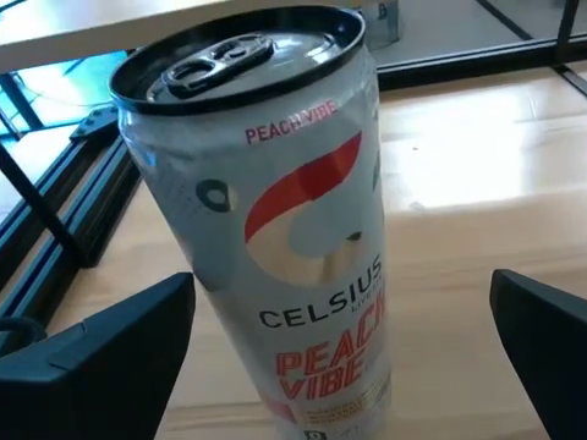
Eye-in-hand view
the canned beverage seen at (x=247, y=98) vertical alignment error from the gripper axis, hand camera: up 5 cm
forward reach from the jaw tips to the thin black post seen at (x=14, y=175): 12 cm
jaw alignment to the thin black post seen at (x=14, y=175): left 17 cm, then up 1 cm
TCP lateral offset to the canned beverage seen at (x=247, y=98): left 2 cm
